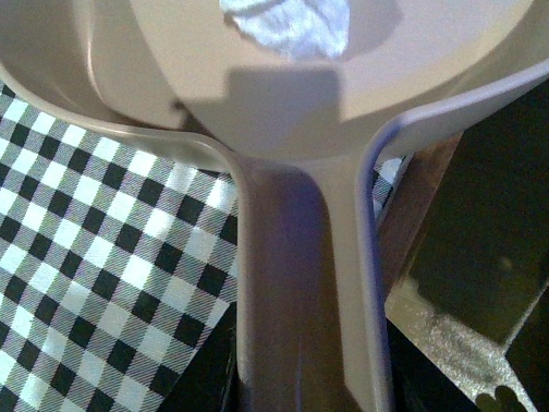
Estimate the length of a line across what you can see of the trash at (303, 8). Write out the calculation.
Physical span: about 5.2 cm
Edge pixels: (222, 8), (349, 8)
Span in the image = 349 - 222 = 127 px
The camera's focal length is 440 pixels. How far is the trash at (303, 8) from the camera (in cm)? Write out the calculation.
Depth = focal length * physical span / span in the image = 440 * 5.2 / 127 = 18.0 cm
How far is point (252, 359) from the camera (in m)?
0.081
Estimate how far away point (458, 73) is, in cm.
15.5
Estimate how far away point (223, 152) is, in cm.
9.9
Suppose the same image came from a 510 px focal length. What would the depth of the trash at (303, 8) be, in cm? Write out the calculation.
Depth = focal length * physical span / span in the image = 510 * 5.2 / 127 = 20.9 cm
